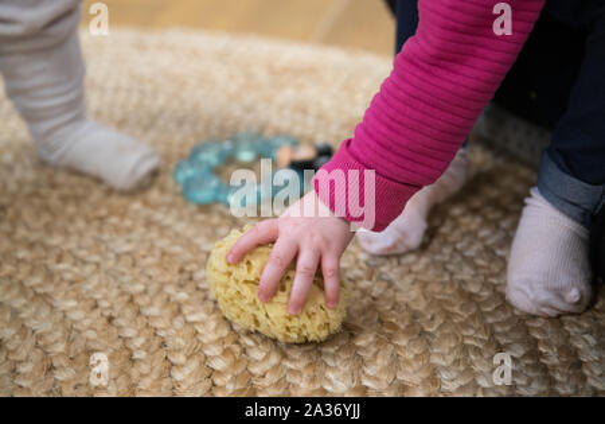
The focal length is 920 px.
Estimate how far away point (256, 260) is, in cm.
61.8
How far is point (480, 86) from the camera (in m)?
0.579
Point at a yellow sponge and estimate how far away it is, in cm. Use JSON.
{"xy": [274, 311], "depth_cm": 60.9}
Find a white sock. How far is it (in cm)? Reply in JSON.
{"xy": [549, 261], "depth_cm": 66.4}
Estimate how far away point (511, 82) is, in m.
0.785
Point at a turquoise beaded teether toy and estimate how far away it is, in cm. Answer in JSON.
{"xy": [217, 158], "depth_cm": 86.3}
